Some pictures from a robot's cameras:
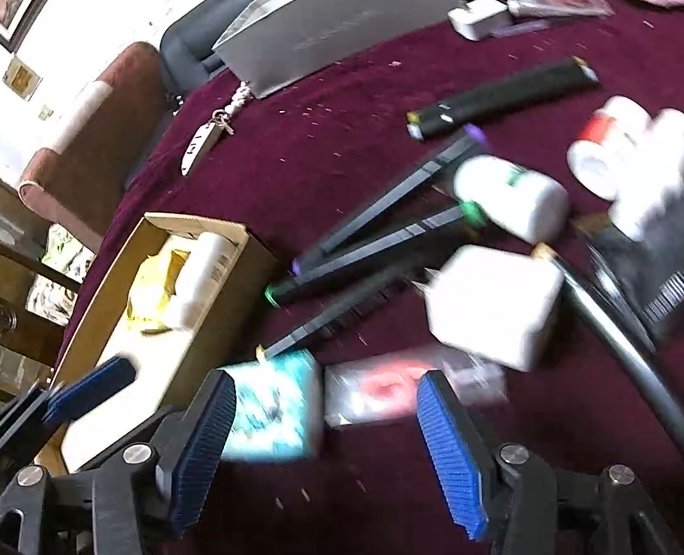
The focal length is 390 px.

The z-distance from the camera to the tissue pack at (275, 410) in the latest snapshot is 19 cm.
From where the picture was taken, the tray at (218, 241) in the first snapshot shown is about 28 cm away.
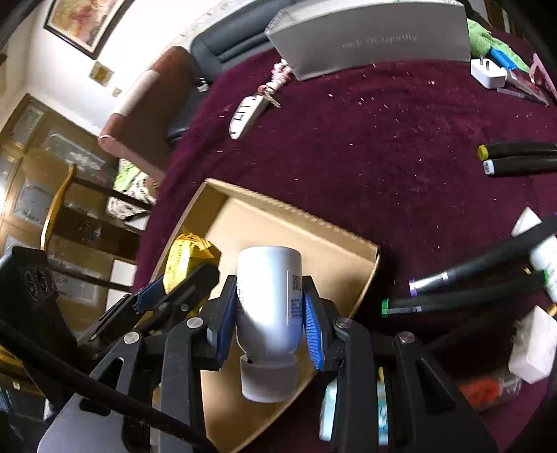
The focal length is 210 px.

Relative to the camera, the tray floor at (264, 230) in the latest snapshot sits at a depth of 21 cm.
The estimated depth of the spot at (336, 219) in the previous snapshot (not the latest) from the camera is 27 cm.
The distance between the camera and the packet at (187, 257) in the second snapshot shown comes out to 14 cm.
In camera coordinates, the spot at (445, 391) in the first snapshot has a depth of 10 cm.
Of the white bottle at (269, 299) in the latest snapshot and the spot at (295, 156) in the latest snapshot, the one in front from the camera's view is the white bottle at (269, 299) in the latest snapshot.
